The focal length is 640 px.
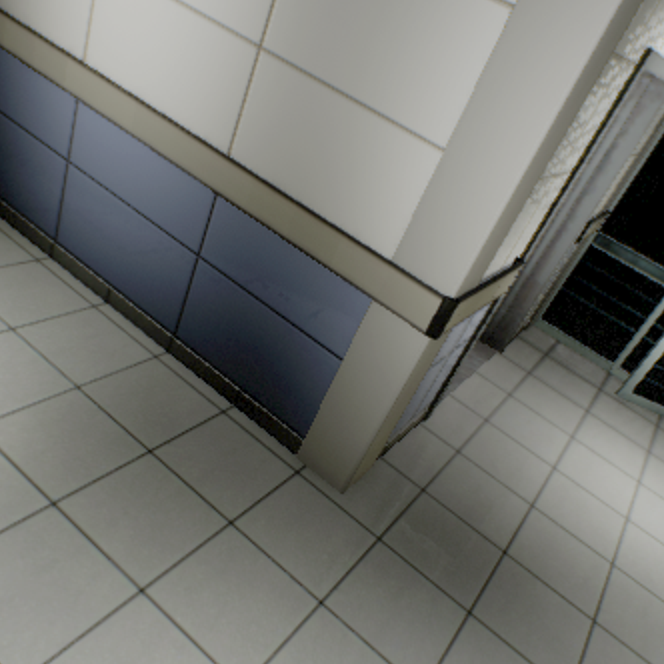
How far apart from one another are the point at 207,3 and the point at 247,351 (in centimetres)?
154

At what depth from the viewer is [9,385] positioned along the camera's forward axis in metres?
2.84

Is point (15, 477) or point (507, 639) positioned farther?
point (507, 639)

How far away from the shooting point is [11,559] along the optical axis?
7.14ft

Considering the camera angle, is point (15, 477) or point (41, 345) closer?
point (15, 477)

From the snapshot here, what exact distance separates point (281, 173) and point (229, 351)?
0.95m

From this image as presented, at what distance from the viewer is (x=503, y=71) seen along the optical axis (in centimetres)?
222

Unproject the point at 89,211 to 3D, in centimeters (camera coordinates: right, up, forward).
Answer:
(-134, 65, 353)

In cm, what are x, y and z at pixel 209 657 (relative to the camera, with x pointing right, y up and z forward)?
(-43, -113, 215)

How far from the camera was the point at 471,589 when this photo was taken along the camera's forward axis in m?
2.88

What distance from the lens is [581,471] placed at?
4071 mm

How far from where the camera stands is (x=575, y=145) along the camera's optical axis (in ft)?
9.31

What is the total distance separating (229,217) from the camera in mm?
3029

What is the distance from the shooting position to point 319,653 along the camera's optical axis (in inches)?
91.5

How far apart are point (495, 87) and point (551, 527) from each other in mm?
2362

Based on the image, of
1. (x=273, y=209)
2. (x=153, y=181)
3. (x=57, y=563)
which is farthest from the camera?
(x=153, y=181)

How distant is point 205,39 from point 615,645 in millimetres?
3309

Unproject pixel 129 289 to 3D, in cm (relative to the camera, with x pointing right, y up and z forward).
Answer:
(-112, 23, 353)

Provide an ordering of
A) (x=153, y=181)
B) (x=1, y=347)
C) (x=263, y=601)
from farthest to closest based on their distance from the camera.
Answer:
(x=153, y=181) → (x=1, y=347) → (x=263, y=601)

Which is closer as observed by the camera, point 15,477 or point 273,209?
point 15,477

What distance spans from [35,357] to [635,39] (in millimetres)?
2934

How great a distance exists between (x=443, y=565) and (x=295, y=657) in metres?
0.94

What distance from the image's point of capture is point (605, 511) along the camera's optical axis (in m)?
3.80
